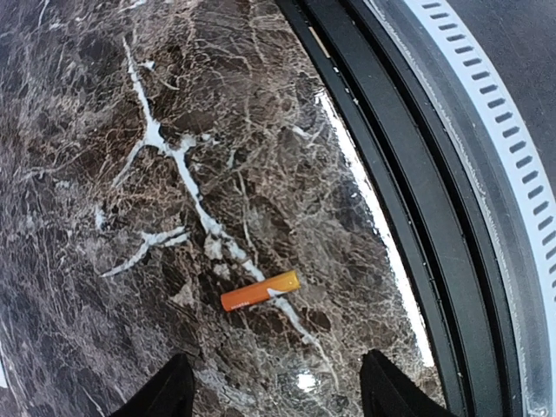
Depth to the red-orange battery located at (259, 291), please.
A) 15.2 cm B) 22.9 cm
A

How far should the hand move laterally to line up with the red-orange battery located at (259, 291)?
left: 0.9 cm

